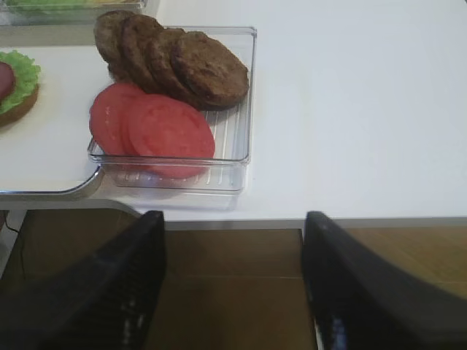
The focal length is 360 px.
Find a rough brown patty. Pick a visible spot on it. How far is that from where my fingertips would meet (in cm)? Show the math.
Where the fingertips would meet: at (234, 236), depth ≈ 12.2 cm
Rough brown patty: at (205, 65), depth ≈ 37.0 cm
Ahead = object depth - fingertip depth = 37.0 - 12.2 = 24.8 cm
Right of the fingertips ≈ -3.1 cm
Down from the fingertips ≈ -12.8 cm
Straight-line distance = √(ahead² + right² + down²) = √(24.8² + (-3.1)² + (-12.8)²) = 28.1 cm
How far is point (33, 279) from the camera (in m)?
1.145
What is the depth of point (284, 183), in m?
0.330
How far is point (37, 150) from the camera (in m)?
0.357
